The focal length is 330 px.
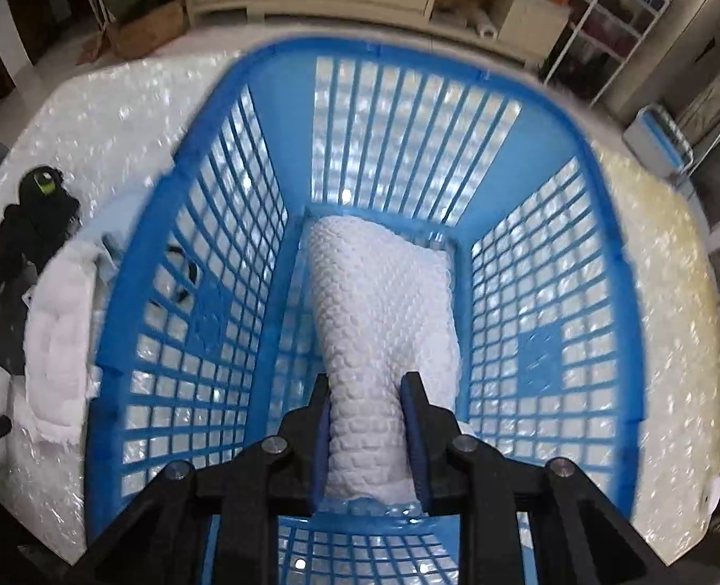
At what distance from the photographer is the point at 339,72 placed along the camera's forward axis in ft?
0.455

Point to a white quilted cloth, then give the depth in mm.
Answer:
(387, 320), 131 mm

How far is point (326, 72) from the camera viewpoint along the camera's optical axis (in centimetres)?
13.9

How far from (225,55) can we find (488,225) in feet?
1.183

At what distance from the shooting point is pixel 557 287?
0.422ft

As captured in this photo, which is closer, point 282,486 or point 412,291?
point 282,486

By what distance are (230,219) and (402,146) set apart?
0.106m

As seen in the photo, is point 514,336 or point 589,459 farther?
point 514,336

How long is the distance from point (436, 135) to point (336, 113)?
0.189 feet

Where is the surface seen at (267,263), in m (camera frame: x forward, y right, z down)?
(0.193, -0.056, -0.018)

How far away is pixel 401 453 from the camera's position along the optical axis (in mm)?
99

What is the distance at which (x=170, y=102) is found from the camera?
25.7cm

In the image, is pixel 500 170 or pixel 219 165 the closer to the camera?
pixel 219 165

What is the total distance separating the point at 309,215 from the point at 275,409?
130 mm

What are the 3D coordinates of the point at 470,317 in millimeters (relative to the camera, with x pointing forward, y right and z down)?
(206, 73, 16)

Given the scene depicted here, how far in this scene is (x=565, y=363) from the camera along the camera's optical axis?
0.369 ft

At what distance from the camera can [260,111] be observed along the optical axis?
0.139 meters

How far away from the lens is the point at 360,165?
19.5 cm
